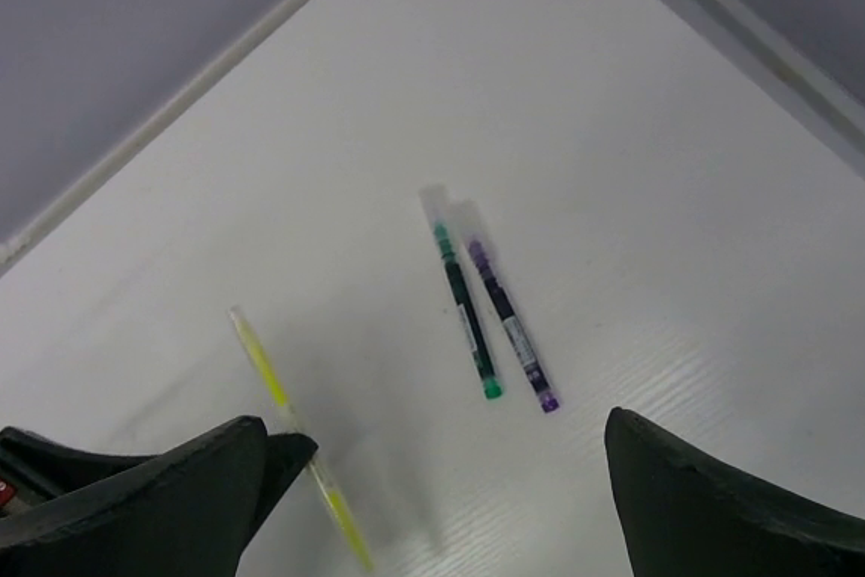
From the camera's spot, on which side of the yellow pen at (252, 346) should I tell someone to look for the green pen at (430, 195), right or left?
Right
Project the centers of the yellow pen at (252, 346) and the green pen at (430, 195) onto the image's horizontal axis. Which end of the resulting interval, left or right, comes from the green pen at (430, 195)?
Right
With y measured downward from the top of the image, whose center has the lower y number, the yellow pen at (252, 346) or the green pen at (430, 195)?
The green pen
